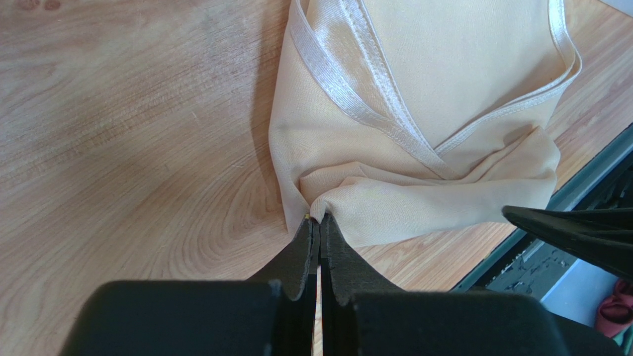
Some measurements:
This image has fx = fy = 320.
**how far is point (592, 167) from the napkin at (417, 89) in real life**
31 cm

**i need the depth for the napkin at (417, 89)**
18 cm

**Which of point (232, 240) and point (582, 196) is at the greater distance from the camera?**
Point (582, 196)

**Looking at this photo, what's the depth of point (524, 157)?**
23 cm

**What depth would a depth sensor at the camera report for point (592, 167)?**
36 cm

